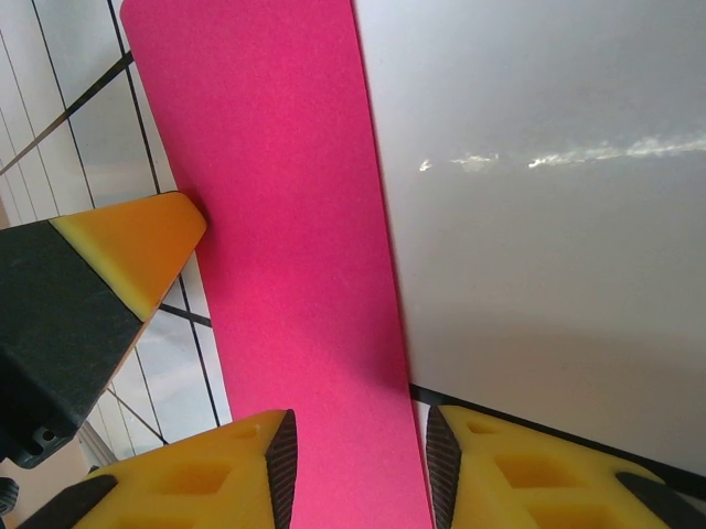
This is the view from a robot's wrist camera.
**Is the gripper's aim off the pink paper sheet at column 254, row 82 by no more than 4 centimetres? Return a boolean.**
false

**Question for the scene: gripper goes 6.5 centimetres ahead in its facing direction — is the pink paper sheet still beyond it? Return a boolean.**
false

